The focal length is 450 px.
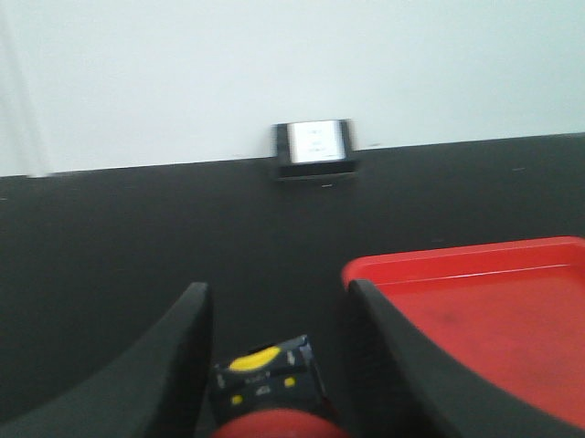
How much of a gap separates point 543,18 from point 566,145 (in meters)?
0.25

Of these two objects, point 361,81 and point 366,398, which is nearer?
point 366,398

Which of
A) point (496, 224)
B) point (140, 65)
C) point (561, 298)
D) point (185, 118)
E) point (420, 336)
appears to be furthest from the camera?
point (185, 118)

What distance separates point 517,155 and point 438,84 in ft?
0.67

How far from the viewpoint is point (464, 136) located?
92.1 centimetres

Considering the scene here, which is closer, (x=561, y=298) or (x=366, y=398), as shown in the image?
(x=366, y=398)

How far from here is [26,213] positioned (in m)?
0.73

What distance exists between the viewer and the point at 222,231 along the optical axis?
2.223 feet

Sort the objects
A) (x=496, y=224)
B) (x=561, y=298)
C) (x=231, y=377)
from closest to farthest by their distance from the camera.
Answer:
(x=231, y=377) < (x=561, y=298) < (x=496, y=224)

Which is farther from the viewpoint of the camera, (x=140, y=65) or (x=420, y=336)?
(x=140, y=65)

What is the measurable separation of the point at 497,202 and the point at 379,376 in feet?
2.35

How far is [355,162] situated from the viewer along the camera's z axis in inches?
32.13

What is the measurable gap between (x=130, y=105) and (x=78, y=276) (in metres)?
0.34

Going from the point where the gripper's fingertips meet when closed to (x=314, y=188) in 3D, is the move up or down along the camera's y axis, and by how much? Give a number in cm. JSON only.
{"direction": "up", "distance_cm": 4.7}

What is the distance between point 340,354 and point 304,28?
1.779ft

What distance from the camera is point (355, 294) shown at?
4.42 inches

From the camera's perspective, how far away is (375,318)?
0.317 feet

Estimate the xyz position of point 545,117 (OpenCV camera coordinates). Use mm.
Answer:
(529, -163, 922)

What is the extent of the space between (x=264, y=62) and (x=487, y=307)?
52.6 cm

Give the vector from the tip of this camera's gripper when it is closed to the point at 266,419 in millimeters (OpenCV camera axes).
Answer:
(-4, 19, -20)

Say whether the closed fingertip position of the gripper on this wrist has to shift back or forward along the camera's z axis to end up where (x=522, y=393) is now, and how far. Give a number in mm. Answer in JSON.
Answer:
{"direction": "forward", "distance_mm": 312}

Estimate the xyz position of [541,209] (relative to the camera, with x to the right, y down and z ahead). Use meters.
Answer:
(0.401, 0.018, 0.708)

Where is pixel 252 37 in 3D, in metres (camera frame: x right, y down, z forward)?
(-0.051, -0.273, 0.772)

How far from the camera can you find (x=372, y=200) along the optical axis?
0.74 meters

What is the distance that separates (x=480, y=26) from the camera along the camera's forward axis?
807mm

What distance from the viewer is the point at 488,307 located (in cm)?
53.0

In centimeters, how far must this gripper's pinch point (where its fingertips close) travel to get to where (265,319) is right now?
41.8
